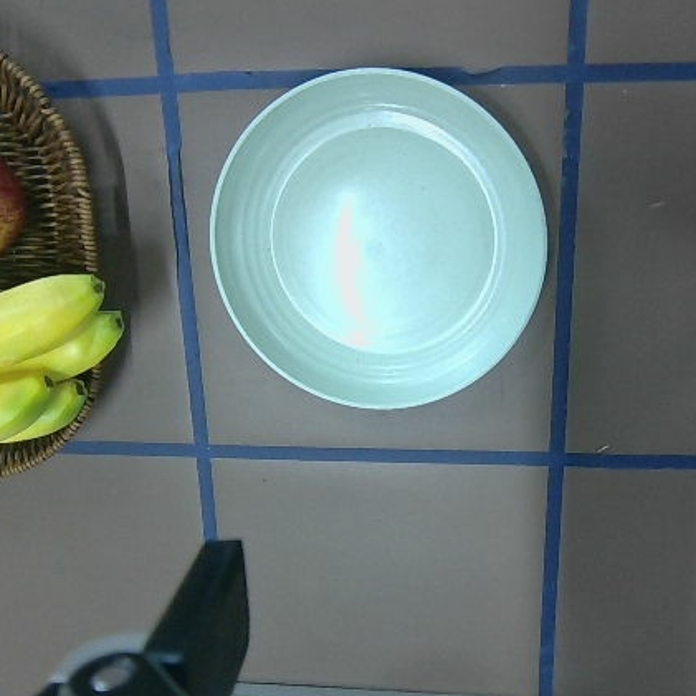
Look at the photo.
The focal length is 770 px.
<question>Camera distance of the plate at (x=381, y=233)?
1. 94.1 cm
2. 46.7 cm</question>
<answer>2</answer>
<question>Any idea how wide the plate at (x=381, y=233) is?
1. 40.6 cm
2. 9.6 cm
3. 83.5 cm
4. 19.8 cm</question>
<answer>4</answer>
